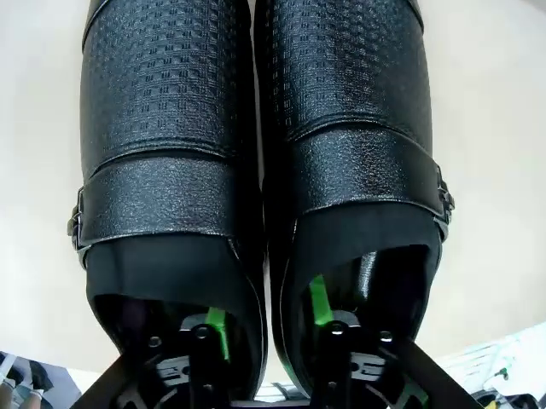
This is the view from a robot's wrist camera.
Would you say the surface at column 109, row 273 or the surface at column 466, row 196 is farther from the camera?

The surface at column 466, row 196

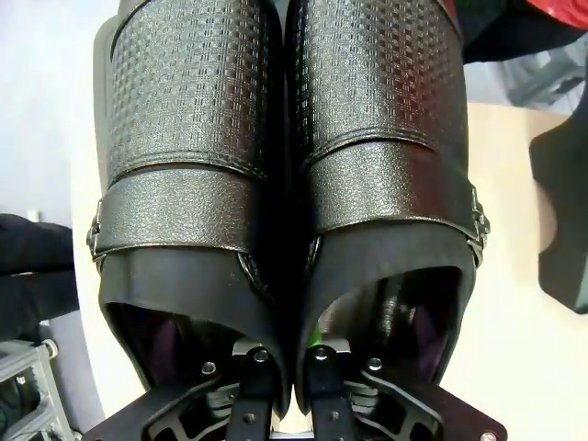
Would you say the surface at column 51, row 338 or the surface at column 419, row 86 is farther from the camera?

The surface at column 51, row 338

